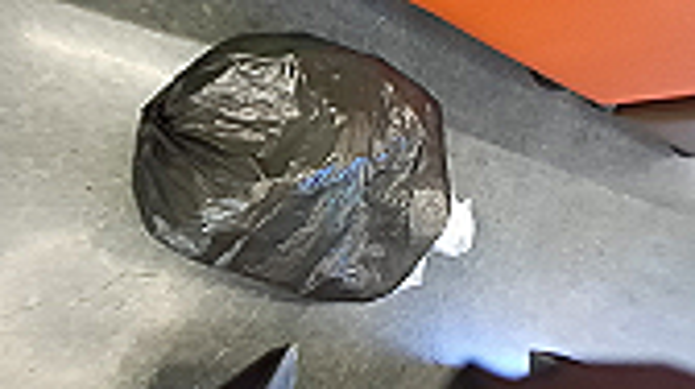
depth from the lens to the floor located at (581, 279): 93.0cm
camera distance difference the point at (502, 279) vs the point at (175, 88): 45.1cm
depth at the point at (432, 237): 40.7cm
